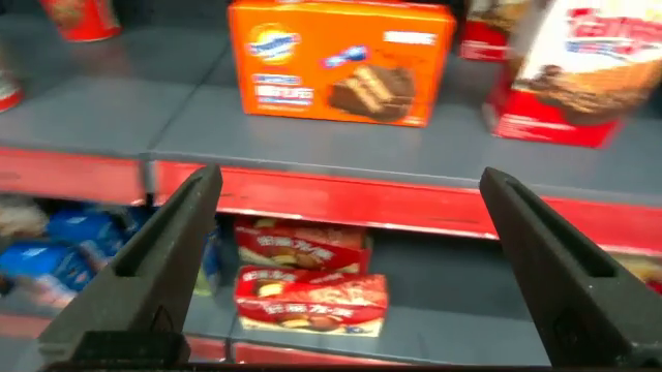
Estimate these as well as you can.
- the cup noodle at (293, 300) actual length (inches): 9.6
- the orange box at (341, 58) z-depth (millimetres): 299
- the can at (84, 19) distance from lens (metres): 0.443
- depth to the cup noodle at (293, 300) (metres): 0.541
